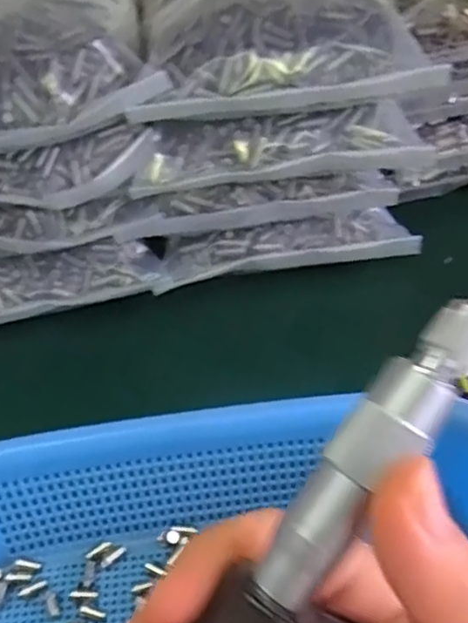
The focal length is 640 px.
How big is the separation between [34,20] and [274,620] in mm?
373

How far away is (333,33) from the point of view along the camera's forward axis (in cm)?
39.2

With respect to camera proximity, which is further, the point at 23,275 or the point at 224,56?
the point at 23,275

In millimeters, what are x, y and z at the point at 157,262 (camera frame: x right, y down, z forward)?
(-57, -36, 473)

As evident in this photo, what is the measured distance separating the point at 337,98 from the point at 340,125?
2.5 centimetres

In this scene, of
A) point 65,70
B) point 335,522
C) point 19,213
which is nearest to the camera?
point 335,522

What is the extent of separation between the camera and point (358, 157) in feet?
1.318

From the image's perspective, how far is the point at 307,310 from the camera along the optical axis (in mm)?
582

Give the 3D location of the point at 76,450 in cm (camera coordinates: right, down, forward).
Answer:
(-7.3, 6.5, 29.6)

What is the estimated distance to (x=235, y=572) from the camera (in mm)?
139

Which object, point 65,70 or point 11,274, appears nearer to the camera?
point 65,70

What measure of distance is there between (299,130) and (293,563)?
32.3cm

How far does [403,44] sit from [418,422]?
0.335 m

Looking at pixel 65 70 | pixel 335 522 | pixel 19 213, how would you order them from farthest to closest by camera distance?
pixel 19 213 > pixel 65 70 > pixel 335 522

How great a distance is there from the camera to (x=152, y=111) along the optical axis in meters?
0.385

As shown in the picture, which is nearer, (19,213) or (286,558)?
(286,558)

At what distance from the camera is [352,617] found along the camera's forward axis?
0.149 meters

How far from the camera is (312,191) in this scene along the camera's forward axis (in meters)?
0.434

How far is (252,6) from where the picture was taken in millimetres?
399

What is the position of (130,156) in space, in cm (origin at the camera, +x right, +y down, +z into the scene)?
(-6.7, -10.1, 41.5)

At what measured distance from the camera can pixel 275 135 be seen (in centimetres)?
40.8

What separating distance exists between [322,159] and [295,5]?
0.314 feet

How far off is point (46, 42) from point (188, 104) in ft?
0.297
